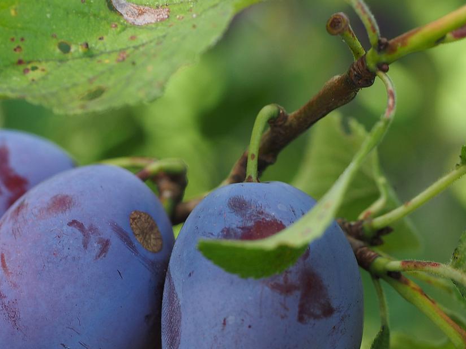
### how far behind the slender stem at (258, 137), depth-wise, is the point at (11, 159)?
I'd say 3.3 cm.

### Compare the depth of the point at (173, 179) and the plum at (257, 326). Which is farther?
That's the point at (173, 179).

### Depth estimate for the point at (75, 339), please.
Depth: 17.7 cm.

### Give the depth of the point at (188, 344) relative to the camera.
I'd estimate 16.6 cm.

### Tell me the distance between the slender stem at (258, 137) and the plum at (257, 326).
Around 3.6 cm, point to point.

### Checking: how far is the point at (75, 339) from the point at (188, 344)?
It's about 2.1 cm.

